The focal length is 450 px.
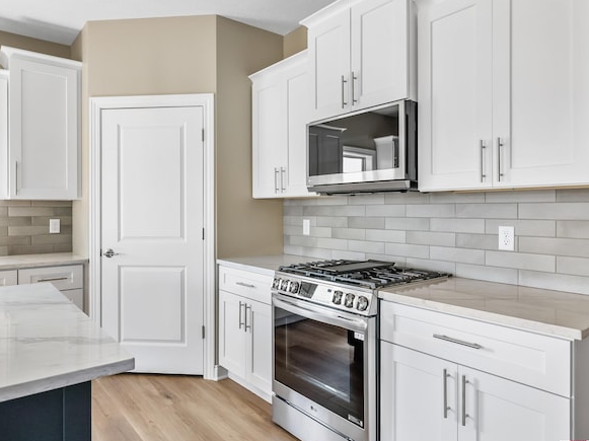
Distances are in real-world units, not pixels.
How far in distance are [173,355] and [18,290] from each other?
1.55m

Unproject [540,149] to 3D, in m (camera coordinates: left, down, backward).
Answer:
(-0.98, -0.28, -1.78)

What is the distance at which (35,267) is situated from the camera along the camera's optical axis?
3.27 metres

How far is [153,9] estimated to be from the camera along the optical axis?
328 cm

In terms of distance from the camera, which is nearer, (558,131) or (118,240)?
(558,131)

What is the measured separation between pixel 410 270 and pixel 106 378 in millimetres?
2404

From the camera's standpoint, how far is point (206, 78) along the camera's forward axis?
3379 mm

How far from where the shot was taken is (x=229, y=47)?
3446 mm

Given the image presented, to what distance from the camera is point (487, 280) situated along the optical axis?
2296mm

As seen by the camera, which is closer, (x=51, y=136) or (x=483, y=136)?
(x=483, y=136)

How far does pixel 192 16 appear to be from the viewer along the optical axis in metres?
3.39

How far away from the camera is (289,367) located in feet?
8.31

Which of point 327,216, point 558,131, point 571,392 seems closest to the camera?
point 571,392

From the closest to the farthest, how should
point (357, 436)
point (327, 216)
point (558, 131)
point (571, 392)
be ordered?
1. point (571, 392)
2. point (558, 131)
3. point (357, 436)
4. point (327, 216)

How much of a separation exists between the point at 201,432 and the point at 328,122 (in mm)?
1929

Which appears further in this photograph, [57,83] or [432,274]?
[57,83]

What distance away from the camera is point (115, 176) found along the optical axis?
3399mm

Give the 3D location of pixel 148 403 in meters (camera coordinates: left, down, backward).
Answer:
(0.95, 1.19, -2.92)

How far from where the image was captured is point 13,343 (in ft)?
4.21

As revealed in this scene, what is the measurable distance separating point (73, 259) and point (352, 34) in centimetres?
261

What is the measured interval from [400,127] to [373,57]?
1.46 feet

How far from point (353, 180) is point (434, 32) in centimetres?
83

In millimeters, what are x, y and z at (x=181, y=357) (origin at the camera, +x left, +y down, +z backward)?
(852, 1035, -3393)
